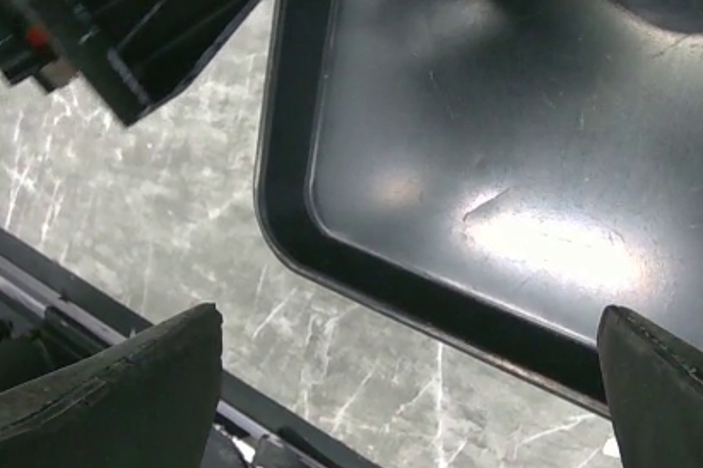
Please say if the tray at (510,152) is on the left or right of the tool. right
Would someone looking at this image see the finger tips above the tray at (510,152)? no
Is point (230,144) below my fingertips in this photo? no
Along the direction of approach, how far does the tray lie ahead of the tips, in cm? 12.8 cm
